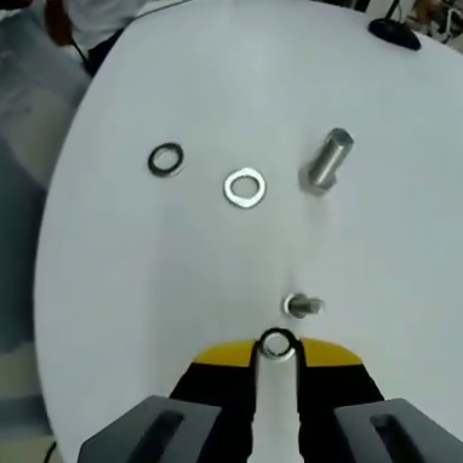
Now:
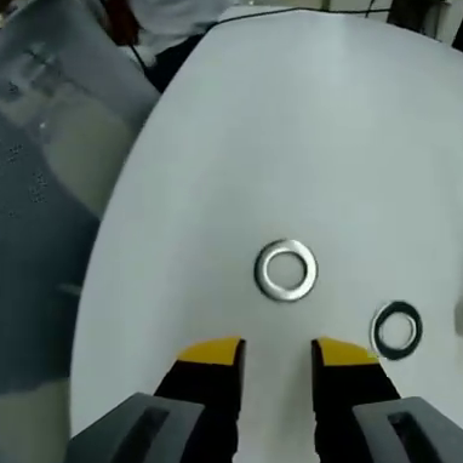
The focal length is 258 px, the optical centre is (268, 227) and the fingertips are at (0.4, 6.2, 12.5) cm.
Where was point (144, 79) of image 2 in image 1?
[82, 70]
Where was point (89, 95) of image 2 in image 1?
[43, 86]
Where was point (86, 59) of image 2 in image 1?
[39, 61]
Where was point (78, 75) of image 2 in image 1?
[34, 75]
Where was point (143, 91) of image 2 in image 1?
[81, 79]
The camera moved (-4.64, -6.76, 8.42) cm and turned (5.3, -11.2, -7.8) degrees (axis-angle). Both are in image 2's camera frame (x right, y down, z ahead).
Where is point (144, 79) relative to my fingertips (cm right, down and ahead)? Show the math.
In image 1: (82, 70)
Lens distortion: too large to triangulate
Depth by eye ~ 19.9 cm
Right of the camera ~ -12.0 cm
Down from the camera ~ -14.4 cm
From the fingertips = (right, down, depth) - fingertips = (-12.0, -14.4, 19.9) - (0.4, 6.2, 12.5) = (-12.4, -20.6, 7.4) cm
Would closing now pinch that exact spot? no
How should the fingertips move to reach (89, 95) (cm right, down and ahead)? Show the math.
In image 1: (43, 86)
Lens distortion: too large to triangulate
Depth by eye ~ 15.7 cm
Right of the camera ~ -15.2 cm
Down from the camera ~ -11.2 cm
From the fingertips = (right, down, depth) - fingertips = (-15.2, -11.2, 15.7) - (0.4, 6.2, 12.5) = (-15.6, -17.4, 3.2) cm
Would closing now pinch that exact spot? no
